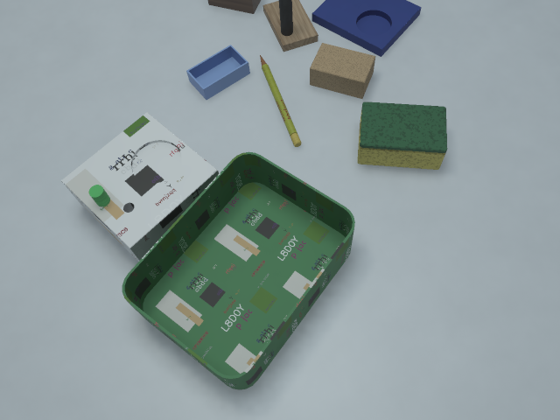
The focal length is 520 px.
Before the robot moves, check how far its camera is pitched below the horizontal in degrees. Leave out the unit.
62
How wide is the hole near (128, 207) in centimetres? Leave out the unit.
1.1
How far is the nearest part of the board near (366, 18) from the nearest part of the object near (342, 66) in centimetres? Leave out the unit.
2.9
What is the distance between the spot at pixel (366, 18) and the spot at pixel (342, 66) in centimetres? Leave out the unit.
11.7
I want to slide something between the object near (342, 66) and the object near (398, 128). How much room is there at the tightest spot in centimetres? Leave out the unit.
3.5
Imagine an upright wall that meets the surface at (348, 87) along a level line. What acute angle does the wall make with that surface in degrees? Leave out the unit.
0
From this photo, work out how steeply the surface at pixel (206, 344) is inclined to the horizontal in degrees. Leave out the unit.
0
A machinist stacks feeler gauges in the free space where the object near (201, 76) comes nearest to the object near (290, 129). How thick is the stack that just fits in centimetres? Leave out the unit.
1.5
